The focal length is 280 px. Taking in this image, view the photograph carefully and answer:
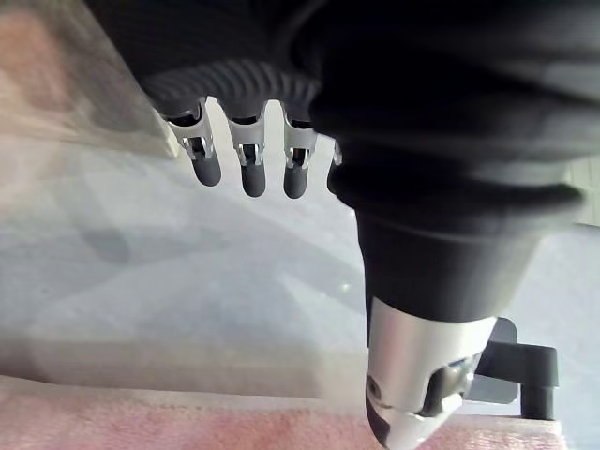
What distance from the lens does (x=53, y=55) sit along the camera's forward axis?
0.120 m

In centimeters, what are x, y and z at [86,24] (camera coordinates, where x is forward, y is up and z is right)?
(10.5, 7.9, -8.3)

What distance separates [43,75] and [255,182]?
112mm

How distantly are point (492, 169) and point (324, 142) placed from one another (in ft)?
0.669

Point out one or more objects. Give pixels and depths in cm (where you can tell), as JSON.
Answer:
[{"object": "bar bracket", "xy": [525, 368], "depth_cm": 15.9}, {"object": "towel", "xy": [188, 423]}]

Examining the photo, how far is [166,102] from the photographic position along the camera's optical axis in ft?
0.297

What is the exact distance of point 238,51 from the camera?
0.205 feet

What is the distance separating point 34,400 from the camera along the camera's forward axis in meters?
0.158

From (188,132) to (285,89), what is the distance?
6.9 centimetres

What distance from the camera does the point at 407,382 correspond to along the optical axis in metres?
0.069

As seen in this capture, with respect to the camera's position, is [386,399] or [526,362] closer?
[386,399]

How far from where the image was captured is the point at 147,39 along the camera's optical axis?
0.207ft

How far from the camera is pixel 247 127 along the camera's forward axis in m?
0.131

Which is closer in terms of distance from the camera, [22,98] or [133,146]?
[22,98]

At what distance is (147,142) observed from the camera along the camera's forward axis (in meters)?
0.189

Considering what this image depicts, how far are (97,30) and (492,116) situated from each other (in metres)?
0.140

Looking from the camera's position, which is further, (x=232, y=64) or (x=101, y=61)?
(x=101, y=61)

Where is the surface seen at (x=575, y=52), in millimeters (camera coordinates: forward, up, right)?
(36, 24, 36)
